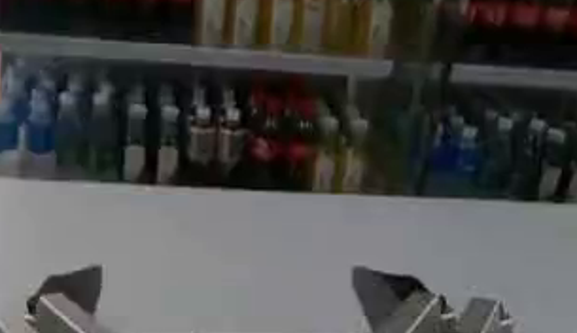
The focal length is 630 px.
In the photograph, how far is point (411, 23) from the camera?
4.345ft

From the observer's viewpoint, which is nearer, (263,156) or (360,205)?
(360,205)

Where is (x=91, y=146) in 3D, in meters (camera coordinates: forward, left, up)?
(1.324, 0.432, 0.043)

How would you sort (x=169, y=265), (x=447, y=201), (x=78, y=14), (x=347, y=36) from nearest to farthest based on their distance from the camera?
(x=169, y=265), (x=447, y=201), (x=78, y=14), (x=347, y=36)

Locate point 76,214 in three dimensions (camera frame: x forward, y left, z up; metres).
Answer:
(0.518, 0.182, -0.042)

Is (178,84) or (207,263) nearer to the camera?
(207,263)

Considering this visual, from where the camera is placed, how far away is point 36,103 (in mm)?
1283

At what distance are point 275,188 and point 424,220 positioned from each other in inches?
33.61

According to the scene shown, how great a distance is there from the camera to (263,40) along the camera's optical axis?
1327mm

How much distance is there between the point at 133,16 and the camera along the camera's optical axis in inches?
49.25

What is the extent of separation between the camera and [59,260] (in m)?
0.459

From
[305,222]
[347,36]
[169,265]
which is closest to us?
[169,265]

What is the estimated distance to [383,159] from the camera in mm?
1451

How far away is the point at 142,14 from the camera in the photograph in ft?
4.103

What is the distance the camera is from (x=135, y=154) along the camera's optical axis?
4.423 ft

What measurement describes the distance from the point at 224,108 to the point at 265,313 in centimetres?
98.2

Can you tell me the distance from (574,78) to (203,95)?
0.813 metres

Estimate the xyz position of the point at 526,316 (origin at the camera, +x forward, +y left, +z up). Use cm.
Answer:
(50.5, -17.4, -11.1)

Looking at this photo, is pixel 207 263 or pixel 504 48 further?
pixel 504 48

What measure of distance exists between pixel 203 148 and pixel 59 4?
43.5 centimetres

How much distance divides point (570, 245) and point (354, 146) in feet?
2.814

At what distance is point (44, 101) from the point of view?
1288mm

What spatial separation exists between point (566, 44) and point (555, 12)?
0.087m
